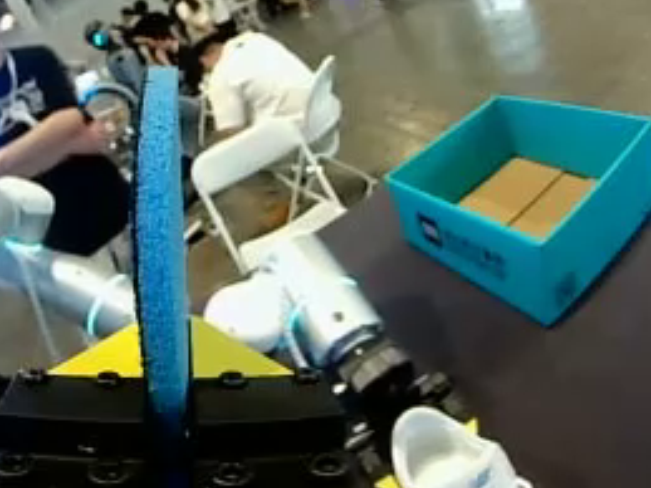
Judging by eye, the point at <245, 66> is 2.21 m from the camera.
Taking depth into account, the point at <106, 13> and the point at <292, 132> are 5.22 m apart.
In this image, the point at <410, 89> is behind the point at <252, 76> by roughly 1.60 m.
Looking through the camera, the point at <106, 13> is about 5.77 m away.
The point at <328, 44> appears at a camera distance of 5.65 m.
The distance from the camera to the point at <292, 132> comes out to 1.96 m.
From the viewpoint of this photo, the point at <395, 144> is 3.24 m away.
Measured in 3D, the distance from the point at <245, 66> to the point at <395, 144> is 1.31 m.
